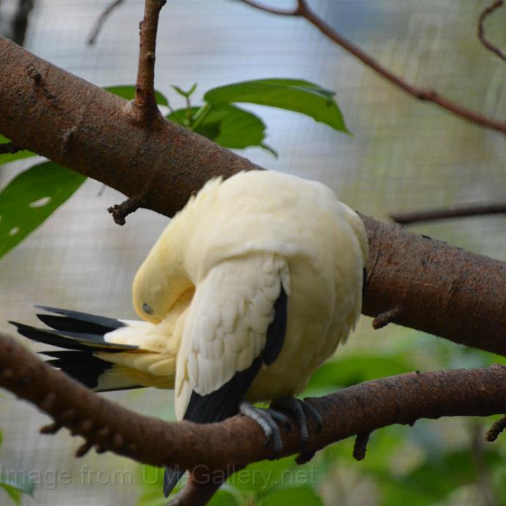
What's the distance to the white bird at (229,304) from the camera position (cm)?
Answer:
About 90.8cm
